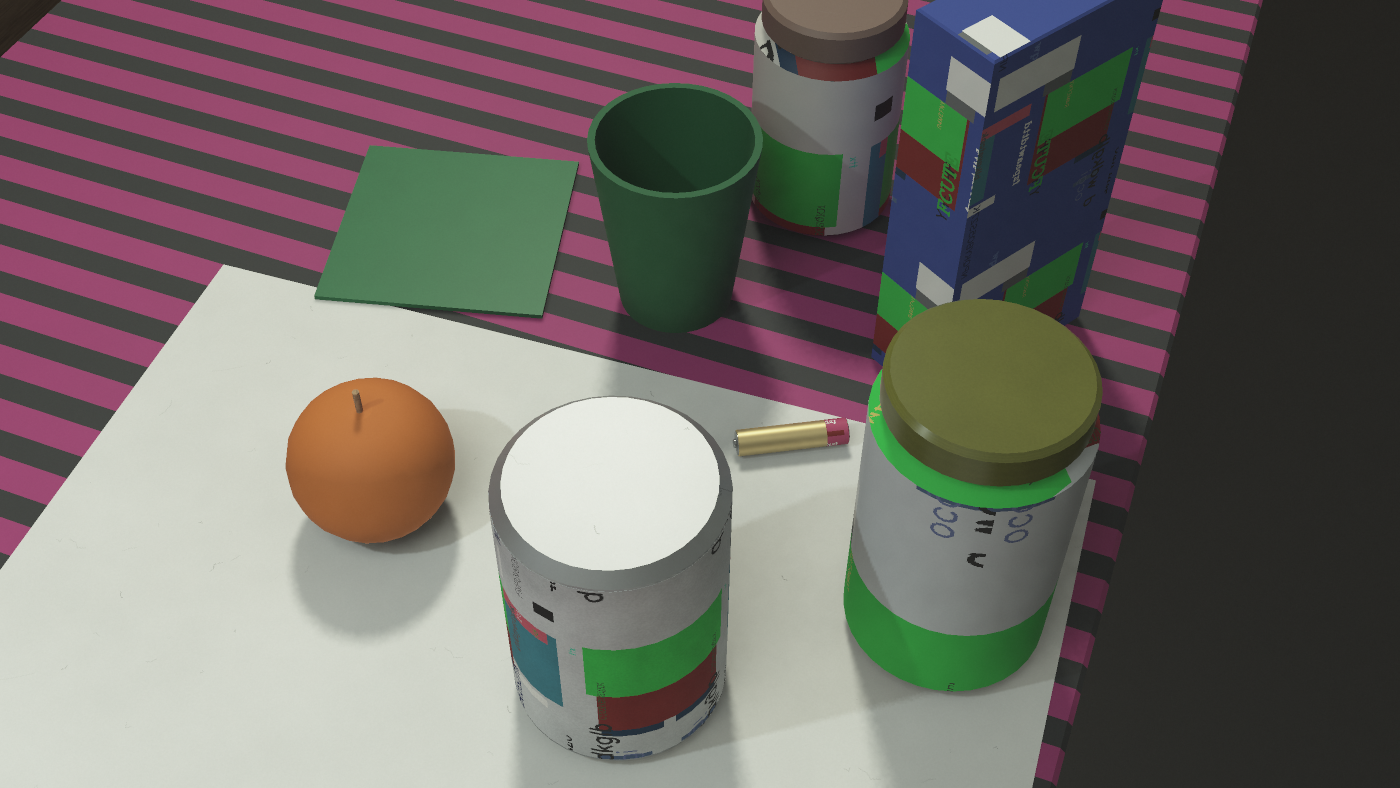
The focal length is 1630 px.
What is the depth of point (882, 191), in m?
0.71
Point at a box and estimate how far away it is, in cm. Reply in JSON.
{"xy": [1009, 152], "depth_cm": 56.4}
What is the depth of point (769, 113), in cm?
67.6
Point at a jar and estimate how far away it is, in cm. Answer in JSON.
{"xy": [828, 110], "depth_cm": 65.9}
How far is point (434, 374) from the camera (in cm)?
66.5
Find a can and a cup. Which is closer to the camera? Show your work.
Can: at (614, 573), depth ~ 47.0 cm
Cup: at (675, 231), depth ~ 62.6 cm
Depths: 47.0 < 62.6
Answer: can
